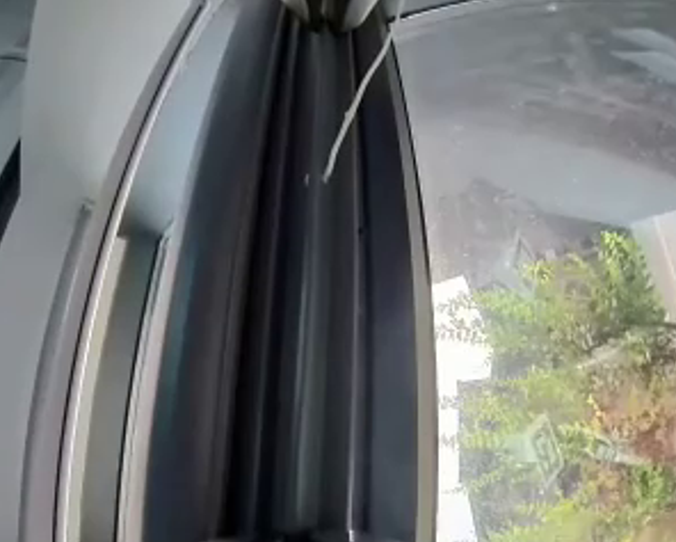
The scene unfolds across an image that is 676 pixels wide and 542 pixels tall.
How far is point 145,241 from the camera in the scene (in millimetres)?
805

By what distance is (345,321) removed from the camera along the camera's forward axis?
0.438ft

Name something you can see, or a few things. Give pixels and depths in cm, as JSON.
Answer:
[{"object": "dark screen bar", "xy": [304, 282], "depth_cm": 13.4}]

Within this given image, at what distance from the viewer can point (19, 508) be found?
37.2cm

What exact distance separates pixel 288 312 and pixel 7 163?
3.503 feet

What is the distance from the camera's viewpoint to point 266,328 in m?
0.12

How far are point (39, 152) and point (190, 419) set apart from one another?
29.27 inches

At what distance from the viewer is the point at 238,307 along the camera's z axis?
0.13m

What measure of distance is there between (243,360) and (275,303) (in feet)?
0.08

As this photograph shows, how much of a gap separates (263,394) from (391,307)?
0.07m

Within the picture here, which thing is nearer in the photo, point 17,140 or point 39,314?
point 39,314

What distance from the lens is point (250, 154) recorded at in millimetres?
159

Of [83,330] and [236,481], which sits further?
[83,330]

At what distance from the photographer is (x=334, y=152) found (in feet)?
0.56

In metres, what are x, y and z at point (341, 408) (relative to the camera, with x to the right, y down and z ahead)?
(0.002, 0.050, 0.119)

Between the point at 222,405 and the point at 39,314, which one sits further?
the point at 39,314

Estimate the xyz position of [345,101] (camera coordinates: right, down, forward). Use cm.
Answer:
(0.5, -9.3, 18.9)

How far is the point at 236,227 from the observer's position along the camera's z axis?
141 millimetres
